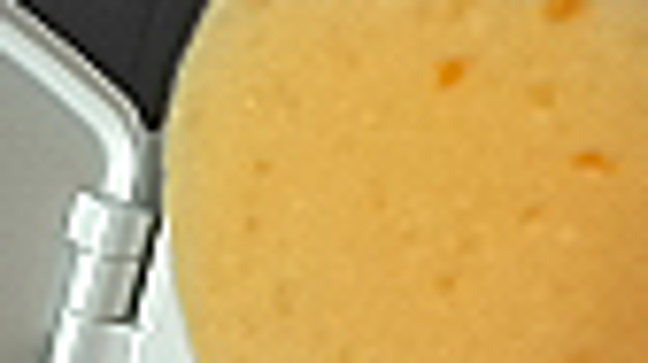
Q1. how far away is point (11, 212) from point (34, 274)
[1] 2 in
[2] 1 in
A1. [2]

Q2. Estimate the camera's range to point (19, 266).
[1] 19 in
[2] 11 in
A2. [2]

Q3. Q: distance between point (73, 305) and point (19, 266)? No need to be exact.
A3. 1 in

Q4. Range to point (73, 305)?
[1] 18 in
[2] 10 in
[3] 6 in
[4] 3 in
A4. [2]

